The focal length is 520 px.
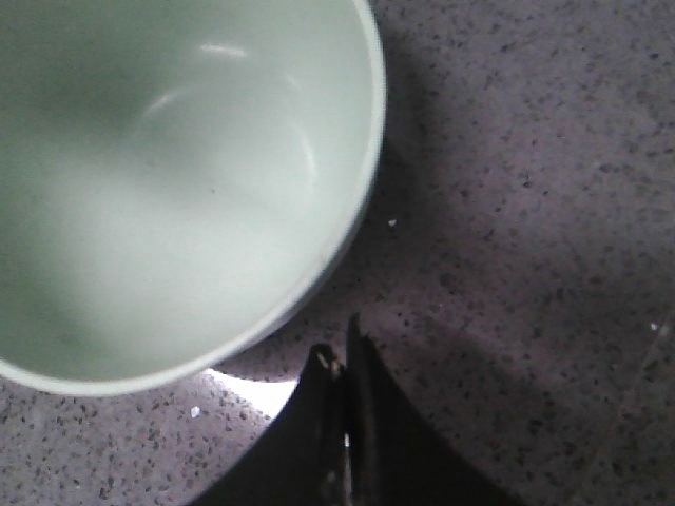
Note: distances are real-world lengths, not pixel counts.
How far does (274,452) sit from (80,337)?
0.306ft

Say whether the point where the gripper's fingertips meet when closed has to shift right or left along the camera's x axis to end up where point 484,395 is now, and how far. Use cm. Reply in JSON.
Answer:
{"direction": "right", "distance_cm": 4.0}

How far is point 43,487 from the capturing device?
0.556ft

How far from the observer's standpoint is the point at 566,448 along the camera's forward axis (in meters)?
0.14

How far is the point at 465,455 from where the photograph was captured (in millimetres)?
145

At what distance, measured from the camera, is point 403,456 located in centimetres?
7.1

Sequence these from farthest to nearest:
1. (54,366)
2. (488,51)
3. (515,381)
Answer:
1. (488,51)
2. (515,381)
3. (54,366)

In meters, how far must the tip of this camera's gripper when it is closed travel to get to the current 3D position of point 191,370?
0.03

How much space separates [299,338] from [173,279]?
0.05 m

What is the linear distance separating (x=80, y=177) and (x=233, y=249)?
0.189 ft

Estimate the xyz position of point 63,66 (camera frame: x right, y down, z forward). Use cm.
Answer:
(-8.7, -5.6, 16.8)

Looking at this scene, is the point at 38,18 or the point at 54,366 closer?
the point at 54,366

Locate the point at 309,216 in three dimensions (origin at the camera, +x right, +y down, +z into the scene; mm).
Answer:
(-8, -8, 170)

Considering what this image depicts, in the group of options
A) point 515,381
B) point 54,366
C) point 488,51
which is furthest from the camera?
point 488,51

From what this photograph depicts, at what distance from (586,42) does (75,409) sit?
20.6 centimetres

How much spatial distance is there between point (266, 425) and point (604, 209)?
0.12m

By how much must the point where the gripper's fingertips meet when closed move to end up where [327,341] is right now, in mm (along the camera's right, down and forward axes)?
(-5, -1, 45)

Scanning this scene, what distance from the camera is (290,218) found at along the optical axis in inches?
6.74

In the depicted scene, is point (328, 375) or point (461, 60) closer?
point (328, 375)

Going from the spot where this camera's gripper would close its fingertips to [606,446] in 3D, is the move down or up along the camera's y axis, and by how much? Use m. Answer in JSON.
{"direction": "down", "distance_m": 0.023}

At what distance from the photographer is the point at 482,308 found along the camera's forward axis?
15.5 centimetres

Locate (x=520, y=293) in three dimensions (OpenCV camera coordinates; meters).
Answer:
(0.055, 0.016, 0.153)

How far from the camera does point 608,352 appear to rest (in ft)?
0.47

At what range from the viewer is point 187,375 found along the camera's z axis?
0.11 meters

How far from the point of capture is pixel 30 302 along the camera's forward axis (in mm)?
144

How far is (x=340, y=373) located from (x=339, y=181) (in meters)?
0.08

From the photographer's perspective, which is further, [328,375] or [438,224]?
[438,224]
